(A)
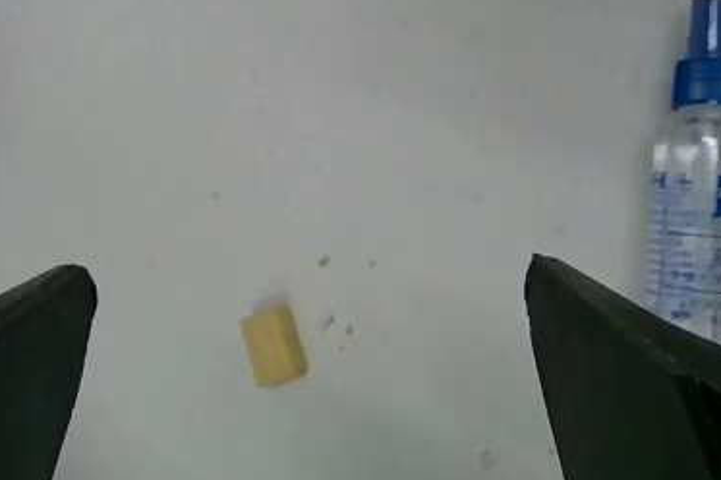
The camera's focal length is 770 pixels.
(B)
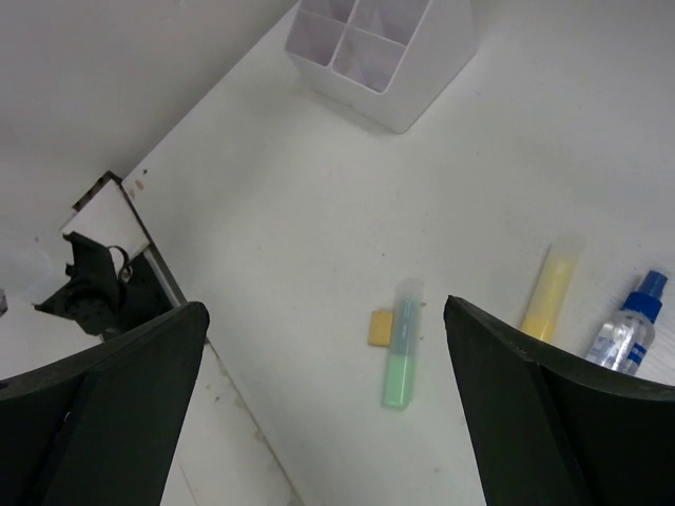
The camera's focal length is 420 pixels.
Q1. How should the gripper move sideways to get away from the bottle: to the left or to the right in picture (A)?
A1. left

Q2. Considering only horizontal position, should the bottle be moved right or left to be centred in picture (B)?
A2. left

